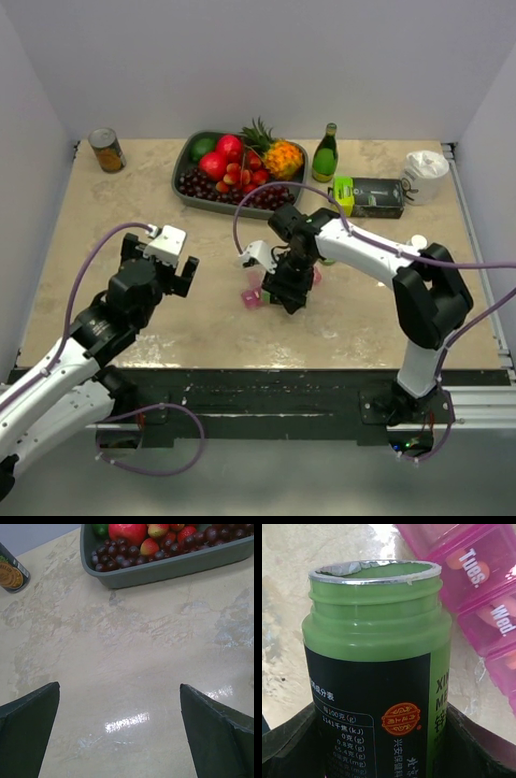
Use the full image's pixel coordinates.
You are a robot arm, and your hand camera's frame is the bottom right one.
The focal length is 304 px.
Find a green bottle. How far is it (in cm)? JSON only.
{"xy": [373, 692], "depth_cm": 8.8}
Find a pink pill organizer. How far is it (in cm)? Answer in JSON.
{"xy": [512, 624], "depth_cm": 14.3}
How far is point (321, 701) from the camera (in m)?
0.10
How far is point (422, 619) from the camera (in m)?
0.09
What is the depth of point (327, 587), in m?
0.08
